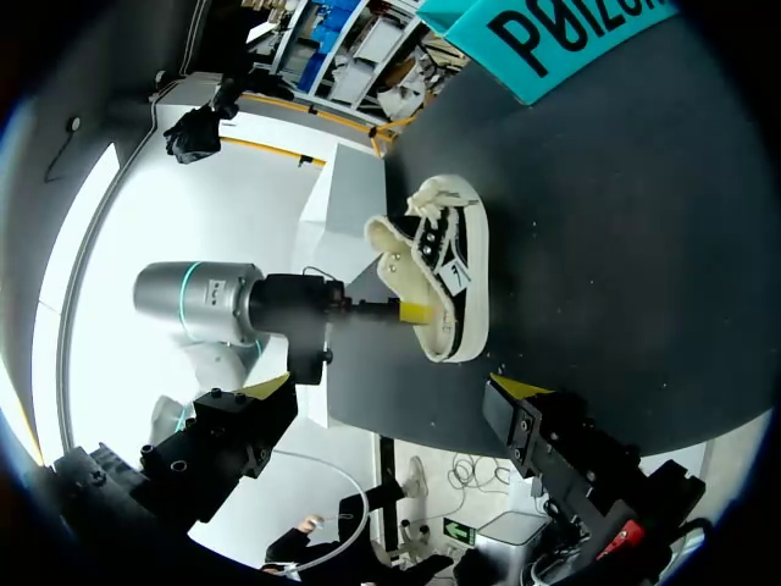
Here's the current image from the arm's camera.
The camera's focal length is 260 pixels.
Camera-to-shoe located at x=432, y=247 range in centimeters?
27.2 cm
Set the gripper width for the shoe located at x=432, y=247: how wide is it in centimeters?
12.3 cm
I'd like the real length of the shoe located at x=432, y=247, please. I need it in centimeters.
20.7 cm
